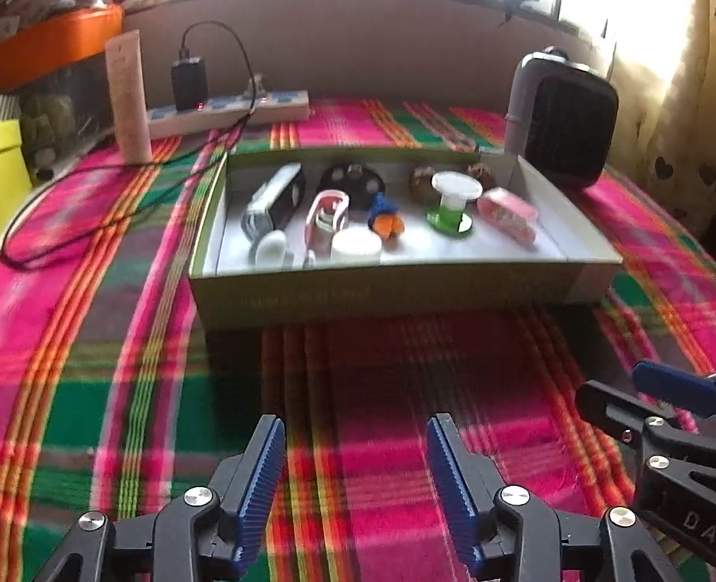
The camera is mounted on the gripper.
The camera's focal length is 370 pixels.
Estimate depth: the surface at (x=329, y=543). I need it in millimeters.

~106 mm

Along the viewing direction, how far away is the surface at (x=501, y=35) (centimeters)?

~52.6 cm

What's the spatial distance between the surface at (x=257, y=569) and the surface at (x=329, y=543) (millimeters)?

~27 mm

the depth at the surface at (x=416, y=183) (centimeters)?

~26.0 cm

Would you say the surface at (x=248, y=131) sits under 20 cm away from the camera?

No

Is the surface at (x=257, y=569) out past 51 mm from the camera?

Yes

